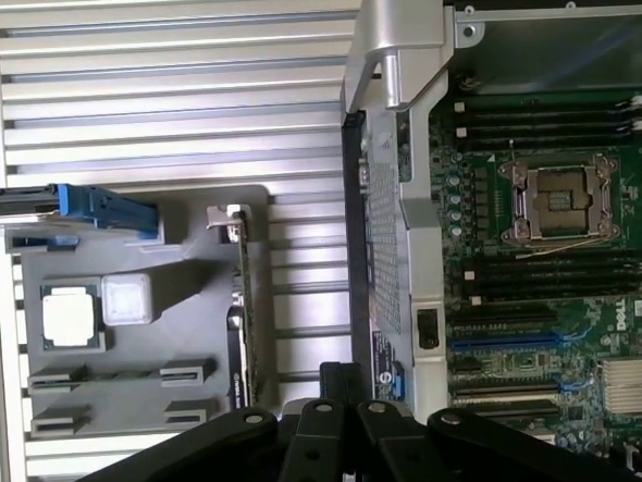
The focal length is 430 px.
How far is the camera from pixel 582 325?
0.37 metres

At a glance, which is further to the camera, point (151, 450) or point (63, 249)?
point (63, 249)

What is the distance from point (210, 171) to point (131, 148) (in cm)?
7.4

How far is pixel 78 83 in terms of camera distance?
1.229ft

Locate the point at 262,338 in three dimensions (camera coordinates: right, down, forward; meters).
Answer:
(-0.051, 0.086, 0.376)

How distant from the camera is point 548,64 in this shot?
0.988 ft

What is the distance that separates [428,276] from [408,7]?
132mm

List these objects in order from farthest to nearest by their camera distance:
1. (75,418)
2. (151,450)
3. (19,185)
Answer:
(19,185) → (75,418) → (151,450)

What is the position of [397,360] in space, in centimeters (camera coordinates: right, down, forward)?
(4.4, 6.9, 24.9)

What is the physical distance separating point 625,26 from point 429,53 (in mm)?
118

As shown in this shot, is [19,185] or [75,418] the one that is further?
[19,185]

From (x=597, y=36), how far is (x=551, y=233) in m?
0.16

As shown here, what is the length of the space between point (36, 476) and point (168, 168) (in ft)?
0.99

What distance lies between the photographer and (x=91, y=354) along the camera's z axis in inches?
14.54

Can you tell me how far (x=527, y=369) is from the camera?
367 millimetres

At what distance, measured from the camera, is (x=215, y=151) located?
37.8cm

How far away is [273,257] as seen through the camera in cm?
38.0

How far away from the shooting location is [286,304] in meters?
0.38

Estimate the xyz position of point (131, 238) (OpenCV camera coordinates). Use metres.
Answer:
(-0.164, -0.002, 0.367)

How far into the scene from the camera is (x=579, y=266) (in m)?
0.36

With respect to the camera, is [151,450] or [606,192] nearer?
[151,450]

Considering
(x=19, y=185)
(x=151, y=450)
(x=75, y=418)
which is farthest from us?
(x=19, y=185)

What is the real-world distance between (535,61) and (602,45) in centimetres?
3.8
